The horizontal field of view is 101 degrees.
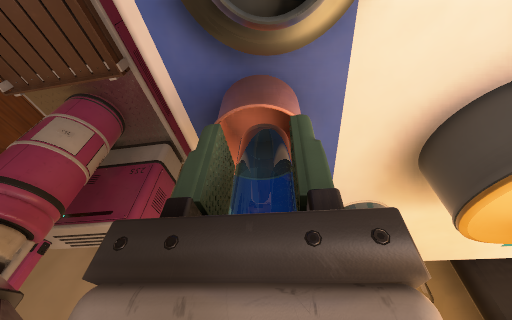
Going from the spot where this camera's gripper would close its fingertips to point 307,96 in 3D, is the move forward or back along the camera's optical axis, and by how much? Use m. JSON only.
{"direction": "forward", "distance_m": 0.075}

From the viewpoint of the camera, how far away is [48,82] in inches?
32.44

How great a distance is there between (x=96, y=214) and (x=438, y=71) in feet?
3.246

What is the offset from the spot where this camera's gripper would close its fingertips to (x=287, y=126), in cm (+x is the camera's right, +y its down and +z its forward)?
(3.2, -2.6, 9.7)

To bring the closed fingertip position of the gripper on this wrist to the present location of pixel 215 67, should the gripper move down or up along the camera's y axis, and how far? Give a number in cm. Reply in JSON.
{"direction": "up", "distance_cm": 7.2}

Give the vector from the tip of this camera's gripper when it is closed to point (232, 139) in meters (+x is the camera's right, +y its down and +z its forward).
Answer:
(-0.027, -0.012, 0.096)

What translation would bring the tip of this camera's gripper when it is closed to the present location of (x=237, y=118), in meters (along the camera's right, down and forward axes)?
(-0.021, -0.034, 0.091)

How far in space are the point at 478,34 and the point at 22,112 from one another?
1893 millimetres

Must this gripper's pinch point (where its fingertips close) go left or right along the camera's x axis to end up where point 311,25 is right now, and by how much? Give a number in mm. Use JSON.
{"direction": "right", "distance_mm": 33}

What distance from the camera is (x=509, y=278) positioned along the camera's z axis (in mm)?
534

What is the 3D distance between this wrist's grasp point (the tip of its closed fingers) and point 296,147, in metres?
0.038

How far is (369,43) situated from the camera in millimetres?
171

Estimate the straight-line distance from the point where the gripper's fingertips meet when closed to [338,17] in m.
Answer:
0.095

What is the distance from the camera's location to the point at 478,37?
0.167 meters

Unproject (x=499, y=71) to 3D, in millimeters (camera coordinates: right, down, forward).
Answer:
(213, -77, 185)

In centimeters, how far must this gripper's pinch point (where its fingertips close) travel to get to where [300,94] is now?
10.0

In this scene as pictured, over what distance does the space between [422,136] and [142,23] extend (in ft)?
0.970

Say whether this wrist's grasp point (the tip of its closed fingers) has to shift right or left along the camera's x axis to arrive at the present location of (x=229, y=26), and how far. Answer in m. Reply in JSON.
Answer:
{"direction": "left", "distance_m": 0.019}

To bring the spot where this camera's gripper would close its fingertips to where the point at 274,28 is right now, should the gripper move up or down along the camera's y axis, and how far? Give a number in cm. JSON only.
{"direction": "up", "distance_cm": 6.4}

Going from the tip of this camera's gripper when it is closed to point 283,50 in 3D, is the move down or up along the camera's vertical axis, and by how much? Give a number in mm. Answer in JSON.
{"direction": "up", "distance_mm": 67}
